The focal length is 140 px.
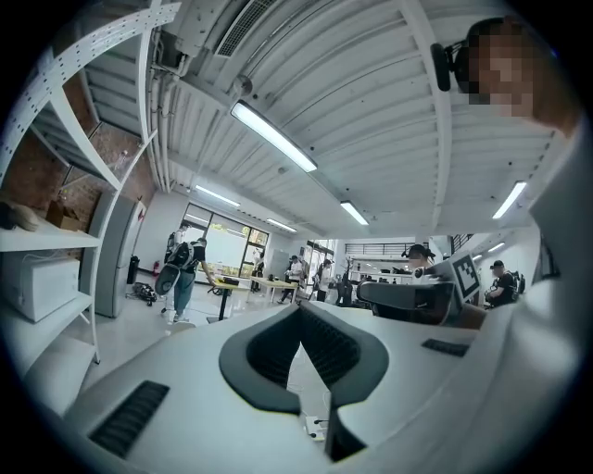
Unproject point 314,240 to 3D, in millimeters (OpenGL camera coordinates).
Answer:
(616, -168, -5122)

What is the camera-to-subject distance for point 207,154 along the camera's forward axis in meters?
2.114

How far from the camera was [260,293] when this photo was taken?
4.964m

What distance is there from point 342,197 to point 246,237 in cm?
394.7

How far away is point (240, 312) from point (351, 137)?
3676 millimetres

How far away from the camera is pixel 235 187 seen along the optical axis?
309.7cm

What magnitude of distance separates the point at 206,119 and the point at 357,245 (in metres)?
5.206

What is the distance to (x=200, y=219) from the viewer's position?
4264mm

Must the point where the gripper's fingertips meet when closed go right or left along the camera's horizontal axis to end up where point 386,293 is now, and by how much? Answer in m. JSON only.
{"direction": "right", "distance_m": 0.103}

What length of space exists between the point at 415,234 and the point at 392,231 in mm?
693

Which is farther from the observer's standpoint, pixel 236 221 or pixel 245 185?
pixel 236 221

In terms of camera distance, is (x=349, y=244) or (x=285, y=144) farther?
(x=349, y=244)

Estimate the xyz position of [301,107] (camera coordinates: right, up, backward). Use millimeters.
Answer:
(42, 1456, -1259)

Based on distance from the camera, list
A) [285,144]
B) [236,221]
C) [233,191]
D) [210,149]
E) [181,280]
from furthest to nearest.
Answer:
[236,221] → [233,191] → [210,149] → [181,280] → [285,144]

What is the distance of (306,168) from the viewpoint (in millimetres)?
1719

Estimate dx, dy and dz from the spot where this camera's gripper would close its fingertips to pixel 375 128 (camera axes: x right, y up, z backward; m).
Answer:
(0.925, 1.347, -1.193)

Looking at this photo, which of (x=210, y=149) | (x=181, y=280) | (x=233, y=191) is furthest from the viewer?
(x=233, y=191)

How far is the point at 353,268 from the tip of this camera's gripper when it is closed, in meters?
4.050

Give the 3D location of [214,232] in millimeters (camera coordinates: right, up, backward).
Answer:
(-2963, 102, -4545)

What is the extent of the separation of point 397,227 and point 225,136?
4761 millimetres

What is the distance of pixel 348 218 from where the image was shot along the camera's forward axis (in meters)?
3.907

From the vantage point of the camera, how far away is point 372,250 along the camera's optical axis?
15.180 ft

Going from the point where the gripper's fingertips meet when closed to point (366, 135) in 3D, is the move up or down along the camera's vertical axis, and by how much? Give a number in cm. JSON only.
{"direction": "up", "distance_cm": 132.2}

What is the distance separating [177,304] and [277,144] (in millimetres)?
2632

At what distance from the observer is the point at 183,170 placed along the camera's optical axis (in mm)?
2748

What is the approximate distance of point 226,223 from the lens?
4.875 metres
